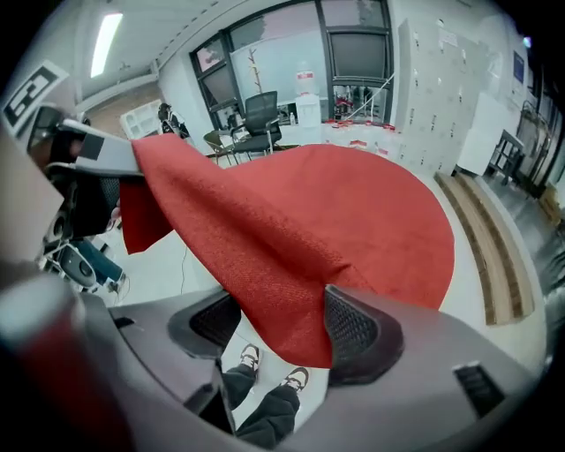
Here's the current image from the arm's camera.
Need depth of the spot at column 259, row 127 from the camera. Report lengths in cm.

143.3 centimetres

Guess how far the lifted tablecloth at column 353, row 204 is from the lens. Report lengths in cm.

18.8 centimetres

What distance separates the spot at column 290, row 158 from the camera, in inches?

12.7 inches

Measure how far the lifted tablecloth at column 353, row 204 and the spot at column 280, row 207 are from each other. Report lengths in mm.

114 millimetres

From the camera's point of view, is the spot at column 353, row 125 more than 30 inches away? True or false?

True

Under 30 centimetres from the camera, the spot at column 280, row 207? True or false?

True

